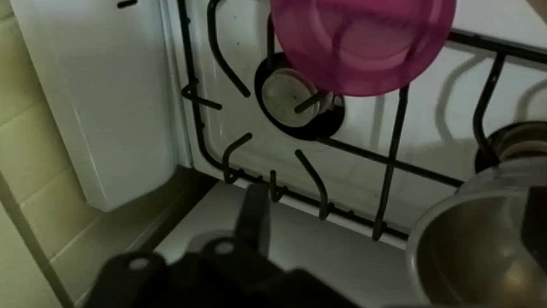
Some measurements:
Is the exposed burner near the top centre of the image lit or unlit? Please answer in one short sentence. The burner is unlit.
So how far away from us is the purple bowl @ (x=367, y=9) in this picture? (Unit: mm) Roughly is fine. 352 mm
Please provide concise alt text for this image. Cookware on a gas stove, seen from above
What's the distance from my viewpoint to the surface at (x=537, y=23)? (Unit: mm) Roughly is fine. 299 mm
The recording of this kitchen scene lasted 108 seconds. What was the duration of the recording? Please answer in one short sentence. The recording lasted 108 seconds.
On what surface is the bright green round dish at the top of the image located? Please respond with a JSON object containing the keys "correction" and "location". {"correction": "The round dish is pink, not bright green.", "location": "on the stove"}
